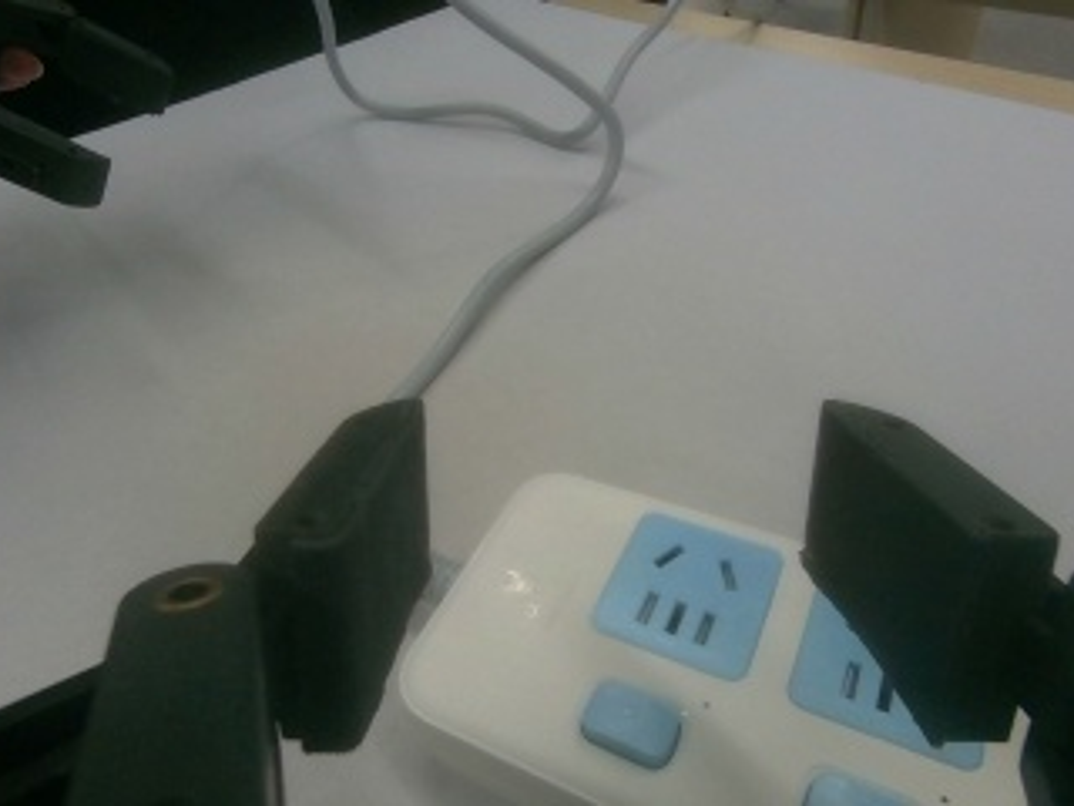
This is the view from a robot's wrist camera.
Point to the strip.
=> 652,669
Is a blue switch visible?
=> Yes
